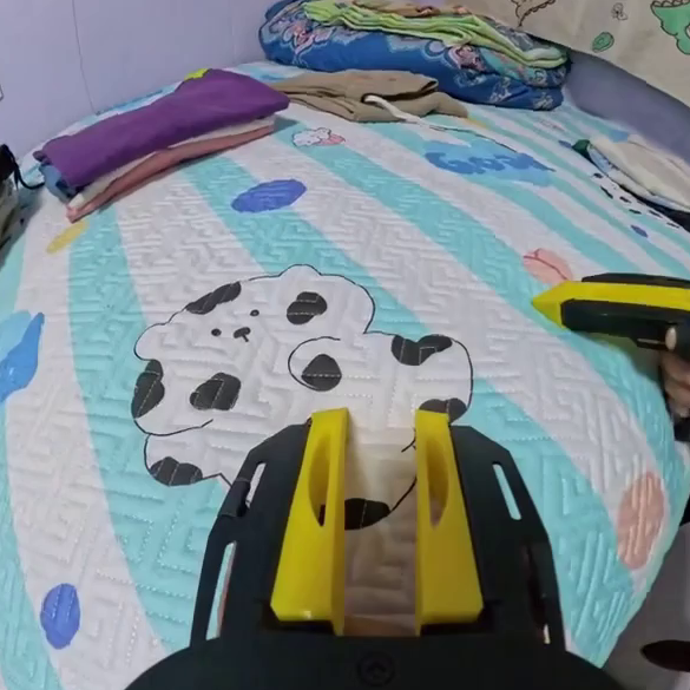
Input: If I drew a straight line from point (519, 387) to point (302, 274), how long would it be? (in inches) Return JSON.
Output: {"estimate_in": 6.8}
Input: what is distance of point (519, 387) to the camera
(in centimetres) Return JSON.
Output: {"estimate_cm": 18.3}
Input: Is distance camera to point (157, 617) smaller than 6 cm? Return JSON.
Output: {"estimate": false}
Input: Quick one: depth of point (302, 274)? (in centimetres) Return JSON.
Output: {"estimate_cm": 25.2}
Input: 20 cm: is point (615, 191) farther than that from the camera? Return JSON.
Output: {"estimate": true}
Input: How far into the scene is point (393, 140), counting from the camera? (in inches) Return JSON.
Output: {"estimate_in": 17.8}
